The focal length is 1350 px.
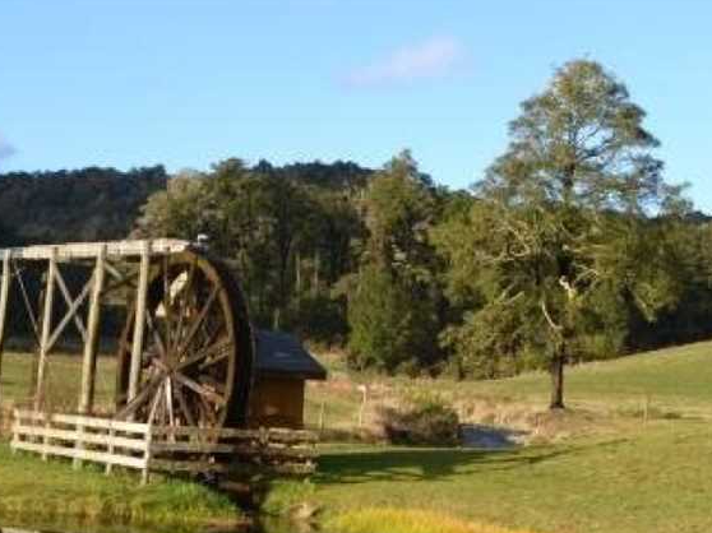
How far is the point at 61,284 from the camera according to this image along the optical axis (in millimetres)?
37065

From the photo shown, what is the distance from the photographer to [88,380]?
35.5 meters

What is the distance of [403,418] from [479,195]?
1061 centimetres

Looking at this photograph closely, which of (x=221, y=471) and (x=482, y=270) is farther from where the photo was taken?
(x=482, y=270)

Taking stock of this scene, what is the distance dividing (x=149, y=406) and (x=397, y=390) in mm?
22929

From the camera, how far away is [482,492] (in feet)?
106

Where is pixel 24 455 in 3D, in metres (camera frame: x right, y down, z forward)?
(-8.49, 4.86, 35.09)

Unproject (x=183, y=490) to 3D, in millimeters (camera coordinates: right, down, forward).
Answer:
(-3922, 5086, 30932)

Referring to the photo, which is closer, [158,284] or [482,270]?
[158,284]

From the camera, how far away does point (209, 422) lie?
1381 inches

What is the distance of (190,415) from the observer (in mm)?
35905

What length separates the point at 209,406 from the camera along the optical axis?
35.4 meters

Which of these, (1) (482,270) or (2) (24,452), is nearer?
(2) (24,452)

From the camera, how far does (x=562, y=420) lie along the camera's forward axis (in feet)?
170

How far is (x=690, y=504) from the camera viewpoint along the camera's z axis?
29.3 meters

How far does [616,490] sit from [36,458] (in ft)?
48.0

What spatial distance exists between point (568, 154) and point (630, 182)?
2.72 metres

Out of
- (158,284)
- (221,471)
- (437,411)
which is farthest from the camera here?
(437,411)

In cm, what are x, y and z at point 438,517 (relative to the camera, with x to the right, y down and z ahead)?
(179, 543, 2928)

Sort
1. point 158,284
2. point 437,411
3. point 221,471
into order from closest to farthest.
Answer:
point 221,471
point 158,284
point 437,411

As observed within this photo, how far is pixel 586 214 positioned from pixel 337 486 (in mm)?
23084

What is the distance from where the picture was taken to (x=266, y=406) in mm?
39935

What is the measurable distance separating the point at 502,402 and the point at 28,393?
21475mm
